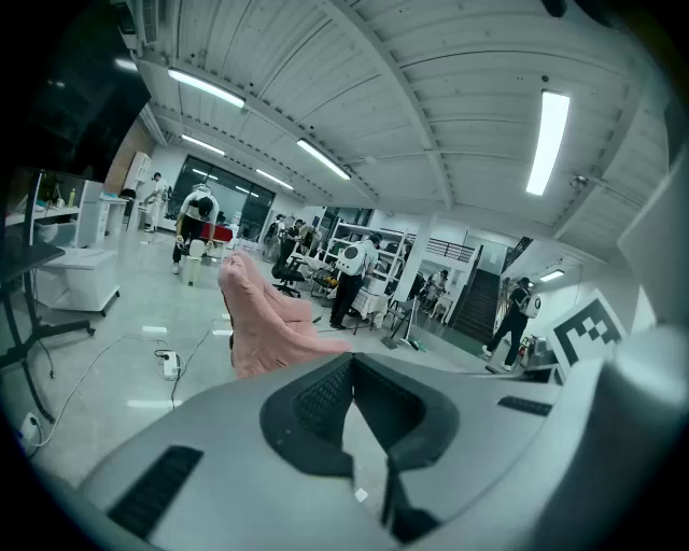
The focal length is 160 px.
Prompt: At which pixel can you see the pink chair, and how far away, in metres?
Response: column 265, row 323, 0.54 m

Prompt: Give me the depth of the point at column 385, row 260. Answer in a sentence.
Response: The camera is 3.48 m from the point at column 385, row 260.

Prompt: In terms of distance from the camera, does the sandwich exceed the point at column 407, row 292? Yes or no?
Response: I can't tell, because I don't see any sandwich.

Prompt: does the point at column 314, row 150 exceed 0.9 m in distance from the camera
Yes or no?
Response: yes

